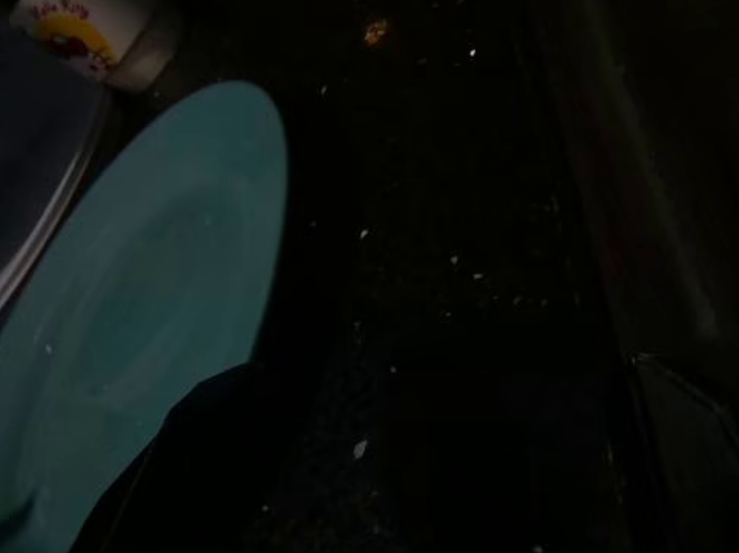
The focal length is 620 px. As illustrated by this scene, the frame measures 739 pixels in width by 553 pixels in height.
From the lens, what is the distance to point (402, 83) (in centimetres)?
21.0

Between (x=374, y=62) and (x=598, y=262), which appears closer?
(x=598, y=262)

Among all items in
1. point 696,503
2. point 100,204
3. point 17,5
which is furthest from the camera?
point 17,5

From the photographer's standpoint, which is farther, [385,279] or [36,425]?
[36,425]

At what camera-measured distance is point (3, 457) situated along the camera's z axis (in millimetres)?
250

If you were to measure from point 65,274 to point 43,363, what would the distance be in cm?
4.4

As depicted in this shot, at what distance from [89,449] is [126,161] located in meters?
0.14

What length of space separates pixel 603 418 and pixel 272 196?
12.7 cm

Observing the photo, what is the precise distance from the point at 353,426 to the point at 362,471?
0.01 meters

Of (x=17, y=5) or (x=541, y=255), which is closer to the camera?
(x=541, y=255)

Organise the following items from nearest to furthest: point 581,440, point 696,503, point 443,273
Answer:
point 696,503
point 581,440
point 443,273

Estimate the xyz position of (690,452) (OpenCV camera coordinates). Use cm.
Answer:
(4.0, 2.2, 7.4)

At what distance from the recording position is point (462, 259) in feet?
0.51

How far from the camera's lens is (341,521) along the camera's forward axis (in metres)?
0.14

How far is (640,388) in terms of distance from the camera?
0.09 metres

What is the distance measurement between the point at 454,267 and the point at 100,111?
380mm

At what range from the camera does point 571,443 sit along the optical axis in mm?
112

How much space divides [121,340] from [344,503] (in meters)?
0.13

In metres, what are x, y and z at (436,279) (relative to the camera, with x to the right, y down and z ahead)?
(0.017, 0.001, 0.158)

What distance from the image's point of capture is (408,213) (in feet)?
0.58

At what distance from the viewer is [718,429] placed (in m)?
0.07

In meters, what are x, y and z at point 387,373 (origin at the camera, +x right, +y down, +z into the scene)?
(0.004, 0.024, 0.151)

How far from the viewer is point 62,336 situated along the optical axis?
278 millimetres
